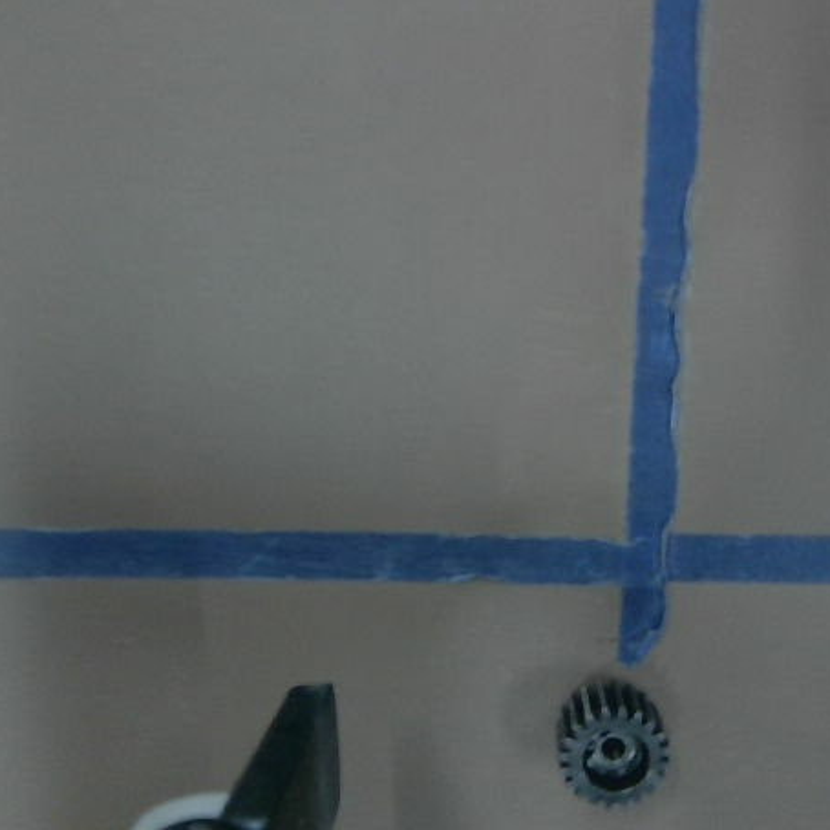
- gripper aim correction toward the small black toothed bearing gear (millimeters; count right and up as positive): (6, -16)
